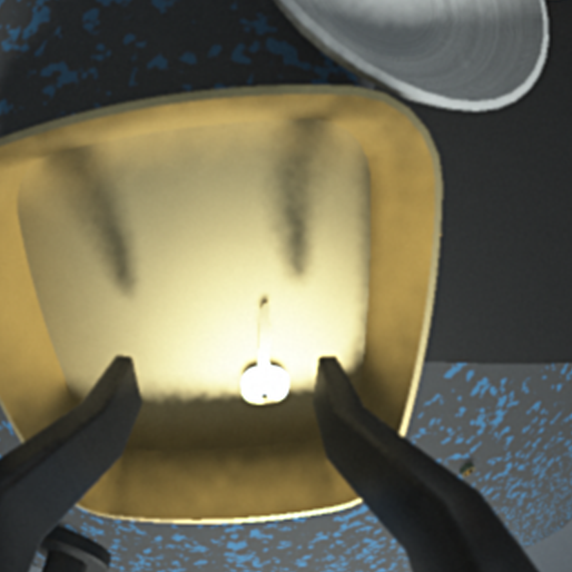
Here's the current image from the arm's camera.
Going 10 cm along the direction the fingers point: short of pixel (505,396) still? Format: JSON Answer: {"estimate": false}
Would a 2 cm advance of the TCP along its approach vector fall short of the bowl seen at (413,8)? Format: JSON Answer: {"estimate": true}
What's the left-right and up-down distance between where the gripper is pointing and pixel (443,376) in cm? Format: JSON Use signs: + is left and up. Answer: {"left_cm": -12.8, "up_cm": -3.9}
What lateral offset separates the key seen at (264,371) from the gripper's fingertips in cm? Format: JSON Count left as positive. Answer: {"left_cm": -1.6}
Say the depth of the bin seen at (198,282). Give it in cm. Format: JSON Answer: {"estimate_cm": 14.0}
quick check: the bin seen at (198,282) left or right of the tool tip
Format: JSON Answer: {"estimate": "left"}
